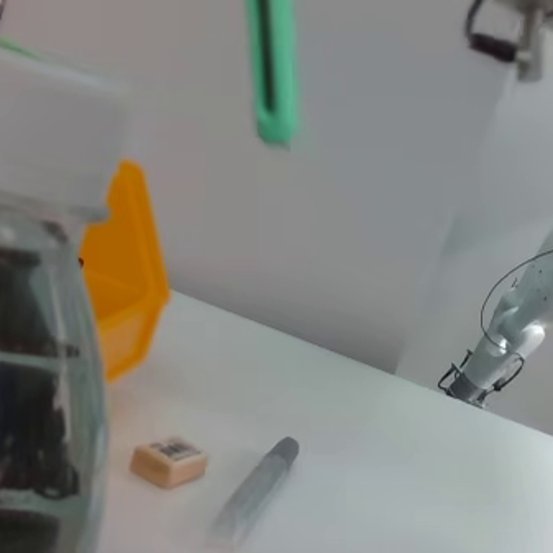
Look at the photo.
how long is the eraser actually, not in the image
Round it. 0.03 meters.
Find the depth of the eraser. Round it. 0.45 meters.
